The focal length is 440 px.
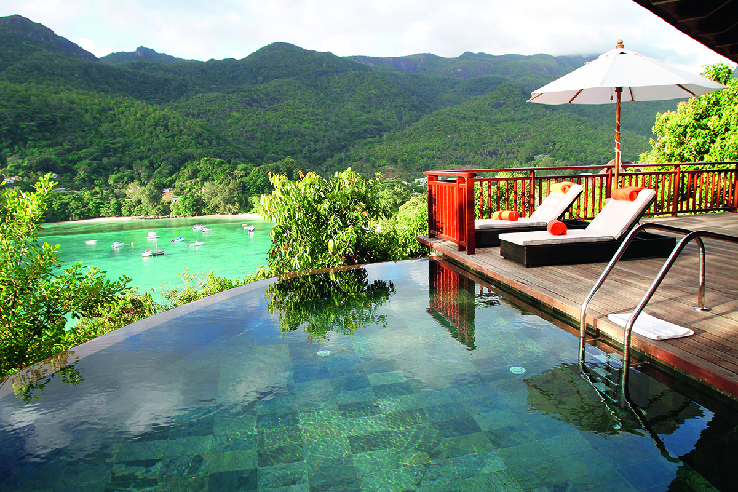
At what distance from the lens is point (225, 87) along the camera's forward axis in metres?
69.8

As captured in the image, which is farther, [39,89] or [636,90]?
[39,89]

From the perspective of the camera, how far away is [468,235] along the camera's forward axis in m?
5.48

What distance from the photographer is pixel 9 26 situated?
74.0 metres

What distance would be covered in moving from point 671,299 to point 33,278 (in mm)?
6183

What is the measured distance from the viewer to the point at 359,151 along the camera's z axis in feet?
173

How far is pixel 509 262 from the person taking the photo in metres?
4.99

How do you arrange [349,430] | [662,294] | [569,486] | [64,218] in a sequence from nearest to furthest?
[569,486]
[349,430]
[662,294]
[64,218]

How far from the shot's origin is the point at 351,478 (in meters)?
1.92

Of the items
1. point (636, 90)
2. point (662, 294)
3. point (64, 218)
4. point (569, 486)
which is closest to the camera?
point (569, 486)

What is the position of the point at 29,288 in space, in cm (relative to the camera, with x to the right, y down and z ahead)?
(-368, 46, 474)

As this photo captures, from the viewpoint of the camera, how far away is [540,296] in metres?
3.77

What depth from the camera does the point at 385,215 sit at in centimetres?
693

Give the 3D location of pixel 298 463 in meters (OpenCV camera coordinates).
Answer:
(-0.33, 1.01, 2.02)

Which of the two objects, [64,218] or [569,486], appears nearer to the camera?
[569,486]

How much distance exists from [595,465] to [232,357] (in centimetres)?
236

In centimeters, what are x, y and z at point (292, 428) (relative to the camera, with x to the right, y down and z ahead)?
(-40, 95, 228)

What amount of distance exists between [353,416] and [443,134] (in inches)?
1990

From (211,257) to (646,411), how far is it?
175 ft

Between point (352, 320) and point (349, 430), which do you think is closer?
point (349, 430)

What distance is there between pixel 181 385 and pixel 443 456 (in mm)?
1707

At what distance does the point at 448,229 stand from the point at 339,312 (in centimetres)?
257

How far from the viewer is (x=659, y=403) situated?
231cm
